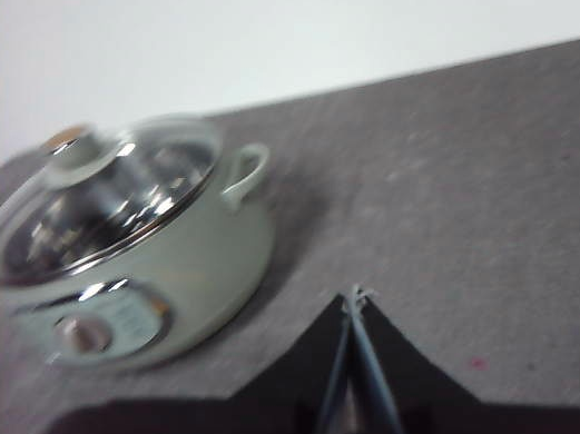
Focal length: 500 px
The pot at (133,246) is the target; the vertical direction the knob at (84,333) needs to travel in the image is up.
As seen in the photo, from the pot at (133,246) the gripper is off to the right.
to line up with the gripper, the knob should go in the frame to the right.
